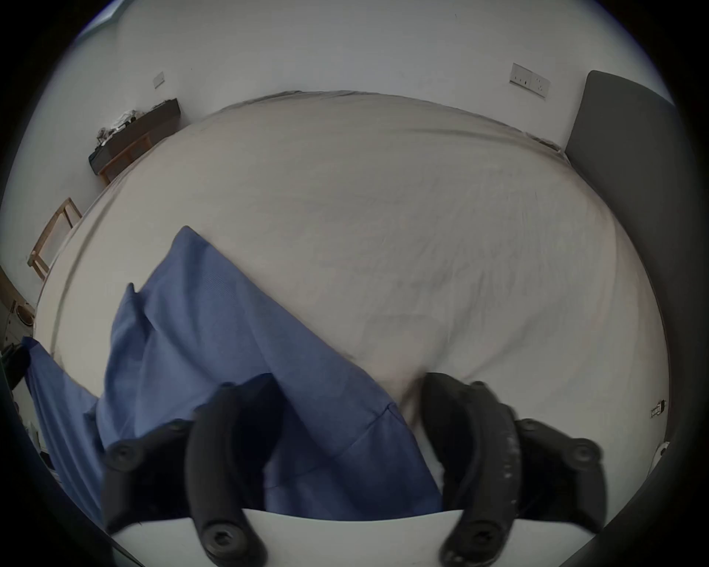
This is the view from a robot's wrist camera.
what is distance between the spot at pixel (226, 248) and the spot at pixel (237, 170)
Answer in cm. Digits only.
15.2
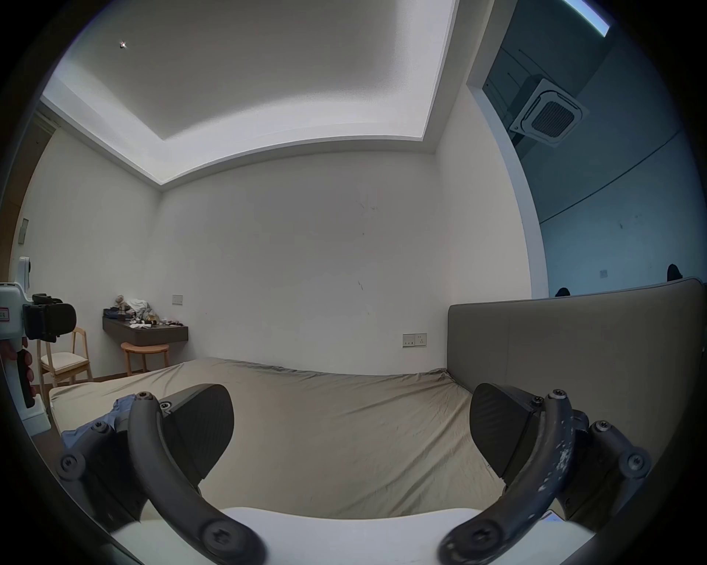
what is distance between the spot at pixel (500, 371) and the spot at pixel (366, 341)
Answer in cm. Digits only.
93.1
